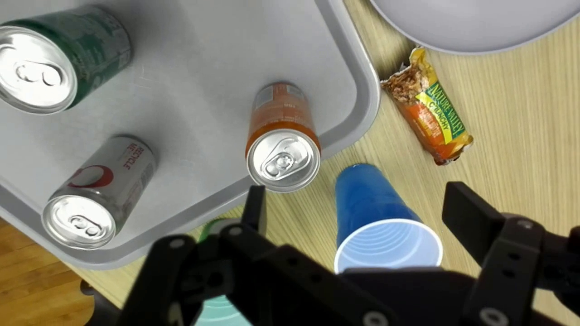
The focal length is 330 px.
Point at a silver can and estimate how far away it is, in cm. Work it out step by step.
Position in the image: (102, 190)
Endpoints: (57, 242), (150, 149)
Apparent size = √((150 - 57)² + (242 - 149)²) = 132 px
Actual size ≈ 11.3 cm
Depth = focal length · actual size / apparent size = 330 · 11.3 / 132 = 28.3 cm
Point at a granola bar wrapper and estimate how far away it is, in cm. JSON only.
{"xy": [430, 108], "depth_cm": 31.5}
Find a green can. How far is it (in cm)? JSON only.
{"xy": [59, 64], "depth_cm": 19.9}
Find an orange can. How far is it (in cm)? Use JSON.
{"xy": [283, 159], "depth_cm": 23.9}
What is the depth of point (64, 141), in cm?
33.5
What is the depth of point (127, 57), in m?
0.28
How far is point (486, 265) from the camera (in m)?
0.09
